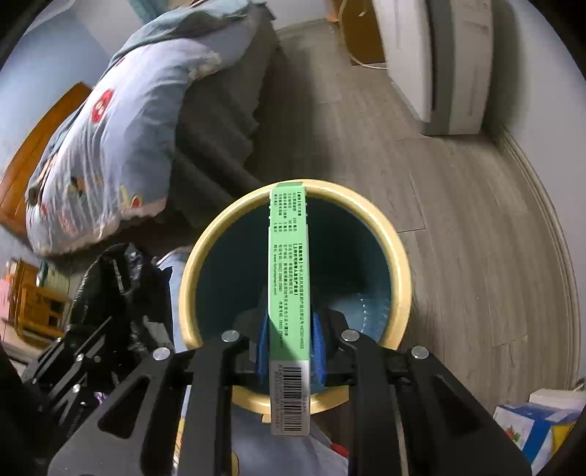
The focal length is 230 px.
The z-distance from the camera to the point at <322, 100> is 78.5cm.
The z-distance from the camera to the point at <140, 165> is 24.0cm.
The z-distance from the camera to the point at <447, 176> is 47.2cm.
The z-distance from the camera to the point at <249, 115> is 55.5cm.
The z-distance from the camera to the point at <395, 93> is 67.5cm.
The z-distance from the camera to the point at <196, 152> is 37.8cm.
